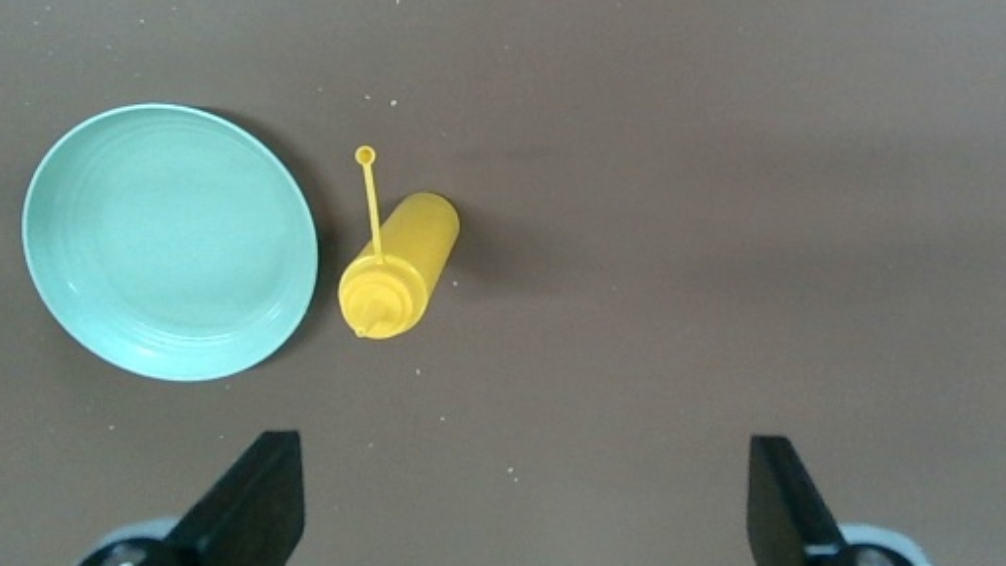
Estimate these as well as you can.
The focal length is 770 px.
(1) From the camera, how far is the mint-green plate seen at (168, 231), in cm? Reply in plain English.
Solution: The distance between the lens and the mint-green plate seen at (168, 231) is 53.6 centimeters.
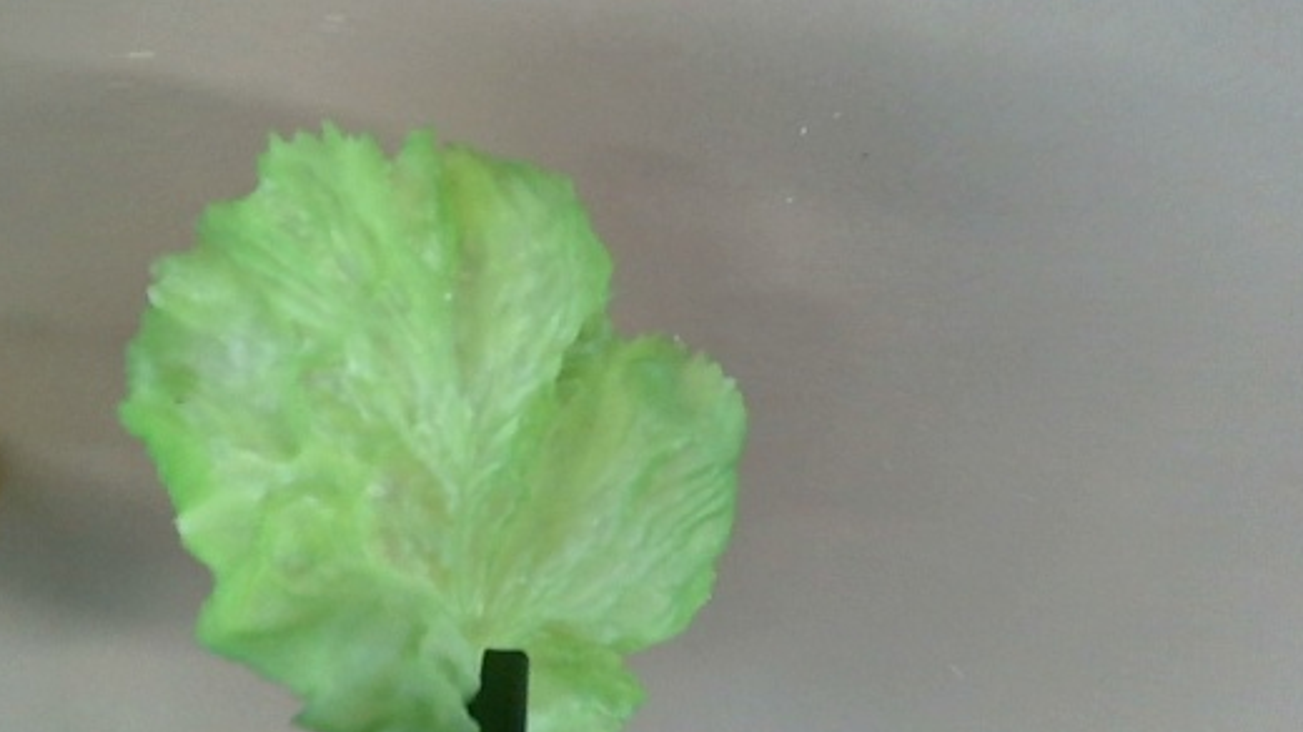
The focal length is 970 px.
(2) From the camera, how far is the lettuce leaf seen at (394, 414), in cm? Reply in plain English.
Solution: The distance between the lens and the lettuce leaf seen at (394, 414) is 13.8 centimeters.
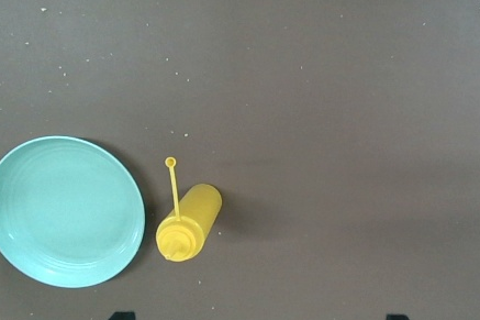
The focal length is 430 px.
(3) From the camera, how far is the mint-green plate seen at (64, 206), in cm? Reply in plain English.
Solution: The distance between the lens and the mint-green plate seen at (64, 206) is 54.9 centimeters.
